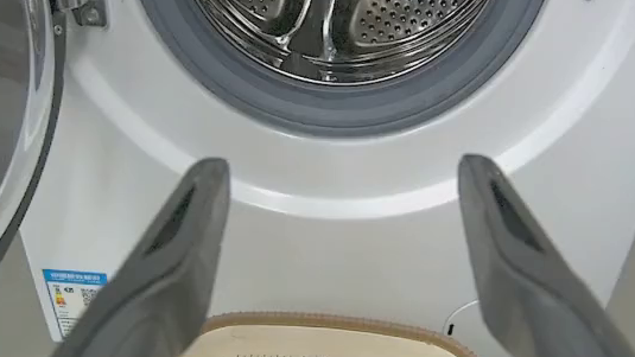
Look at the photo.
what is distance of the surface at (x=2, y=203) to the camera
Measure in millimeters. 326
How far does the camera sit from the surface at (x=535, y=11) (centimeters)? 45.1
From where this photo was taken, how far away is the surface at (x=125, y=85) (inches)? 20.4
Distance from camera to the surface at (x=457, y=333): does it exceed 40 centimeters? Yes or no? yes
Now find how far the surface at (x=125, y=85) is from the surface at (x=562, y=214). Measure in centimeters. 41.5
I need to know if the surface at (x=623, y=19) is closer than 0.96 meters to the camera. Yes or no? yes
